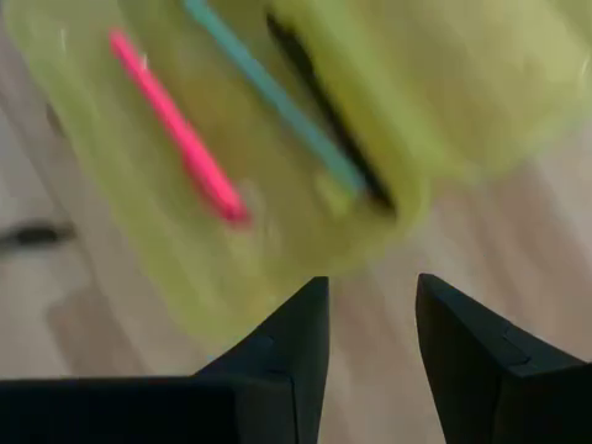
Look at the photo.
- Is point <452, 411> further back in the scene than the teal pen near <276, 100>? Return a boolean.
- False
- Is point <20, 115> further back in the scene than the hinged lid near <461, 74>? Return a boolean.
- True
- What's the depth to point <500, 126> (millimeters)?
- Roughly 213 millimeters
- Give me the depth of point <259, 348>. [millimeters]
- Roughly 67 millimeters
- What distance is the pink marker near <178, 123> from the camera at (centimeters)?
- Roughly 24.1 centimeters
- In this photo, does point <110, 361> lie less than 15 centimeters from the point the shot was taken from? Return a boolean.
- False
